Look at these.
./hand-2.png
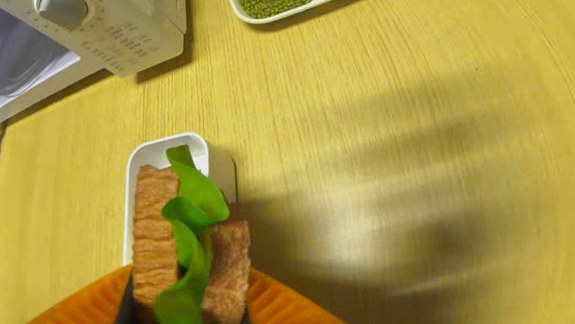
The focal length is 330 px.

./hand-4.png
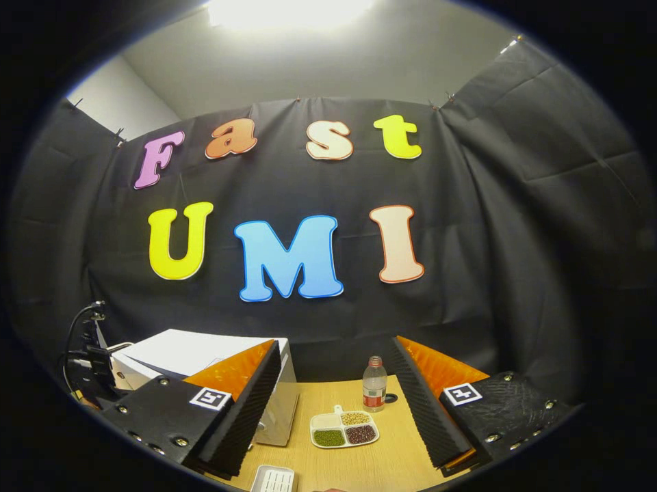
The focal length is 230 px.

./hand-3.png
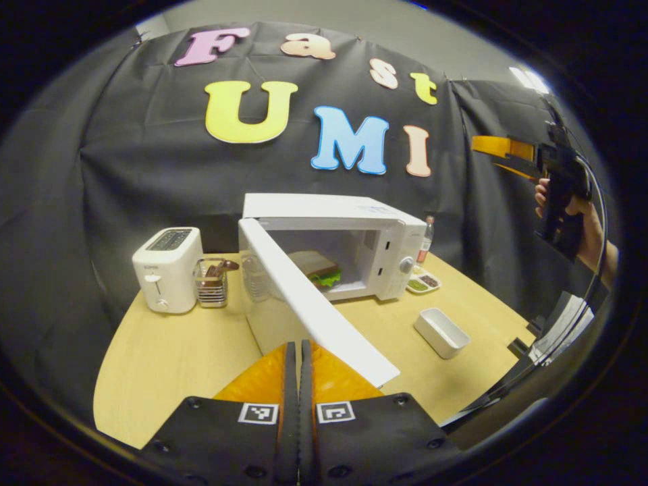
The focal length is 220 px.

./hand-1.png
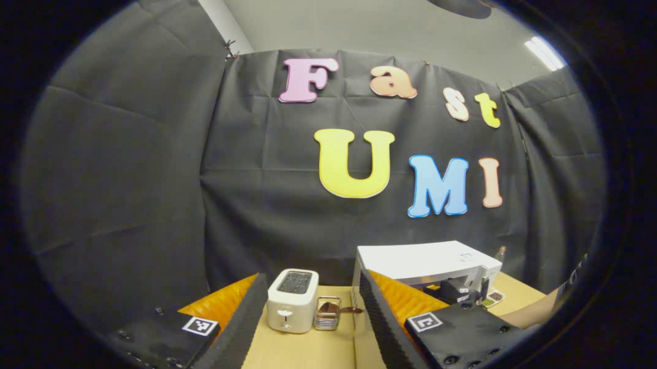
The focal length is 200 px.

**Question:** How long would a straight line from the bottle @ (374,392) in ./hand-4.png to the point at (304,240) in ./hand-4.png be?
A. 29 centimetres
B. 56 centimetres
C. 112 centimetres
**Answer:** B

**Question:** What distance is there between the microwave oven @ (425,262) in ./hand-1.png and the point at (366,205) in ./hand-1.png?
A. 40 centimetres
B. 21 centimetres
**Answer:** A

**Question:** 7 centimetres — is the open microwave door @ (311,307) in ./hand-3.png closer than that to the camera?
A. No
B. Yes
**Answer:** A

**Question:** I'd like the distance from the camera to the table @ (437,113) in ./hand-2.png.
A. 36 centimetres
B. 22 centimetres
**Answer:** B

